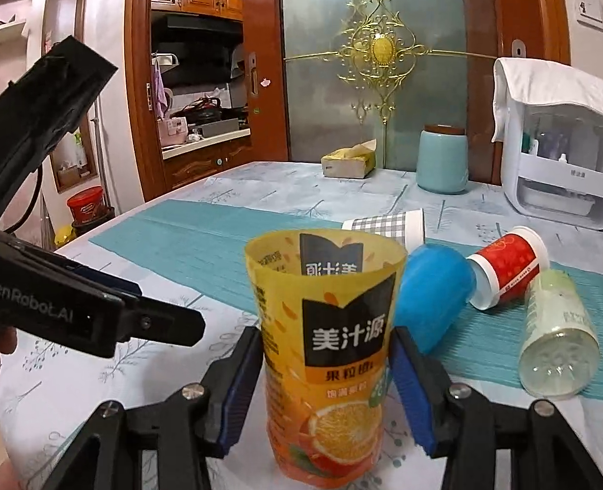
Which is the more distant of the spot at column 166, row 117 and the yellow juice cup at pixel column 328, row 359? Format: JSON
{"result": "spot at column 166, row 117"}
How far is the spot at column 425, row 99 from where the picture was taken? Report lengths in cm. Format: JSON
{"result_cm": 66.4}
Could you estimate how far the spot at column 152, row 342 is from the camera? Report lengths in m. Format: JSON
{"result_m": 0.246}
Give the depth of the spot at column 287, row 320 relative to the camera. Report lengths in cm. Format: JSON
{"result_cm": 9.4}
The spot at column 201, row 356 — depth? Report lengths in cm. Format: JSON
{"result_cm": 23.0}
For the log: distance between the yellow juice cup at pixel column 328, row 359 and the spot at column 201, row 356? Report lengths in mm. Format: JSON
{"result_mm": 175}
